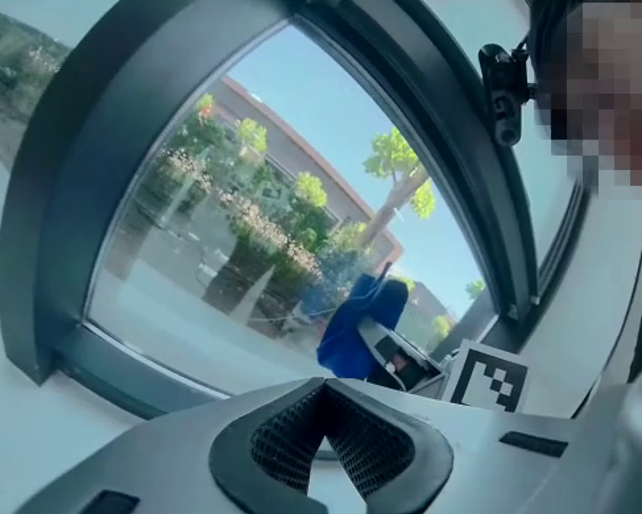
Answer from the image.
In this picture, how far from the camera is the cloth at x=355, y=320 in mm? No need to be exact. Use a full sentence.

The cloth at x=355, y=320 is at a depth of 228 mm.

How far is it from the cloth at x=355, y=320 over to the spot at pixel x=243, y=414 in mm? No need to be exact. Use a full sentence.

The distance from the cloth at x=355, y=320 to the spot at pixel x=243, y=414 is 183 mm.

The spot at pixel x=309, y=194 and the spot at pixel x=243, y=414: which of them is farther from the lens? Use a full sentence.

Measured from the camera, the farther of the spot at pixel x=309, y=194 and the spot at pixel x=243, y=414 is the spot at pixel x=309, y=194.

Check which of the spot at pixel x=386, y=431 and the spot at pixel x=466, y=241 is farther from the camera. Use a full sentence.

Of the spot at pixel x=386, y=431 and the spot at pixel x=466, y=241, the more distant from the viewpoint is the spot at pixel x=466, y=241.

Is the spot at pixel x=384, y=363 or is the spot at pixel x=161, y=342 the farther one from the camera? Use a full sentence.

Of the spot at pixel x=384, y=363 and the spot at pixel x=161, y=342, the more distant from the viewpoint is the spot at pixel x=161, y=342.

